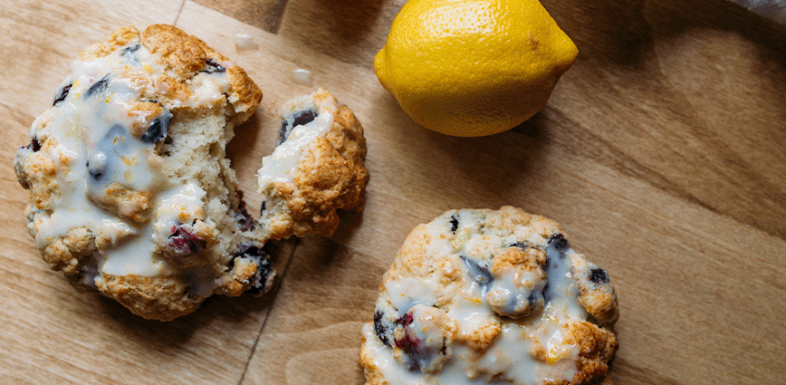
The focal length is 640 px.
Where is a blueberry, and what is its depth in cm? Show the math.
Location: (260, 268)
Edge pixels: (247, 244), (263, 290)
Size in the image = √((263 - 247)² + (290 - 244)²) = 49 px
Actual size ≈ 1.7 cm
Distance from the camera = focal length · actual size / size in the image = 640 · 1.7 / 49 = 22.2 cm
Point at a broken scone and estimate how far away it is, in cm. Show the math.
Location: (145, 174)
Edge pixels: (126, 30), (167, 318)
Size in the image = √((167 - 126)² + (318 - 30)²) = 291 px
Actual size ≈ 9.7 cm
Distance from the camera = focal length · actual size / size in the image = 640 · 9.7 / 291 = 21.3 cm
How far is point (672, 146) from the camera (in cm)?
24.5
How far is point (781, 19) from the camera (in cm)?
24.1
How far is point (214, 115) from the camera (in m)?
0.22
